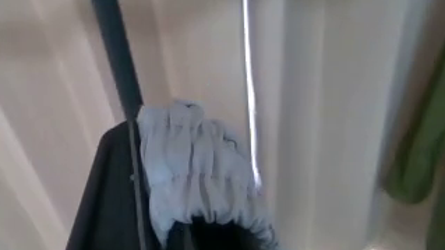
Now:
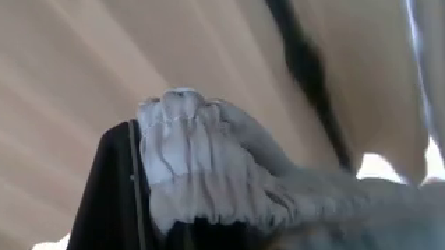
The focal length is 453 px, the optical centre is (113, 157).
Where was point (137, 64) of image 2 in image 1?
[8, 143]
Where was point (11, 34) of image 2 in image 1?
out of view
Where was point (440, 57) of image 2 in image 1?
[275, 199]
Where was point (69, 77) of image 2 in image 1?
out of view
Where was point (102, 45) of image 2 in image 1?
out of view
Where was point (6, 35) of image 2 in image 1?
out of view
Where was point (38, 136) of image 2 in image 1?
out of view
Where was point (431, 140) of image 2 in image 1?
out of view
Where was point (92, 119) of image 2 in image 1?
out of view
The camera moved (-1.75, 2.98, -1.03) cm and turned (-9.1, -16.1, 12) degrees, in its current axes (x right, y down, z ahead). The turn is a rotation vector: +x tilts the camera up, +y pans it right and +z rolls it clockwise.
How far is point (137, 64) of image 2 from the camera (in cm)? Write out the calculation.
Match in image 1: (8, 143)
Lens distortion: small
Corrected for the turn = (8, 143) rotated by (9.1, 16.1, -12) degrees = (128, 80)
Disparity in y = 80 - 64 = 16 px
Pixels from centre = 80 - 157 = -77 px
Depth = (focal length * move down - pixels from centre * move ahead) / disparity = (453 * 2.98 - (-77) * (-1.03)) / 16 = (1349.94 - 79.31) / 16 = 1270.63 / 16 = 79.4 cm
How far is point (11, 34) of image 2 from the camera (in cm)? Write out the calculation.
Match in image 1: out of view, so can't triangulate
Estimated depth: about 75.8 cm
